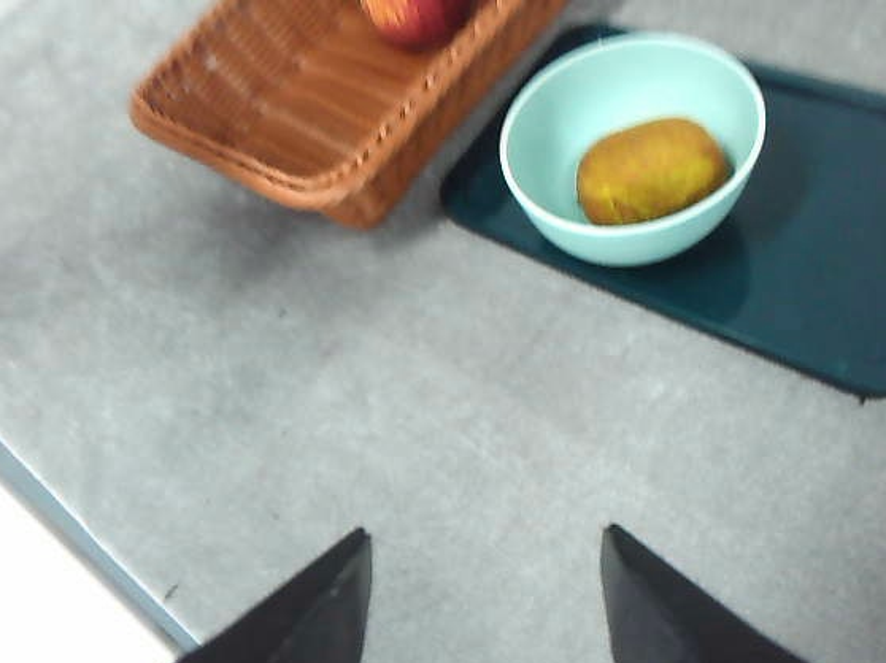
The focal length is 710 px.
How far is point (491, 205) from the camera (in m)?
0.408
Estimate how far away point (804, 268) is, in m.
0.342
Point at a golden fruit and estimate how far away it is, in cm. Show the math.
Location: (653, 170)
Opposite edges: (578, 193), (720, 149)
Apparent span = sqrt((720 - 578)**2 + (193 - 149)**2) = 149 px
True span ~ 6.8 cm
Distance from the camera = focal length * true span / apparent span = 710 * 6.8 / 149 = 32.4 cm
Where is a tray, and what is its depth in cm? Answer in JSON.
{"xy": [851, 270], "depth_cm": 33.5}
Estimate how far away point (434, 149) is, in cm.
43.2
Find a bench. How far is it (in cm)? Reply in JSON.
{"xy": [439, 411], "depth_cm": 35.7}
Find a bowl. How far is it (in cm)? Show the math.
Location: (629, 240)
Opposite edges: (531, 222), (742, 64)
Apparent span = sqrt((742 - 531)**2 + (222 - 64)**2) = 264 px
True span ~ 12.2 cm
Distance from the camera = focal length * true span / apparent span = 710 * 12.2 / 264 = 32.8 cm
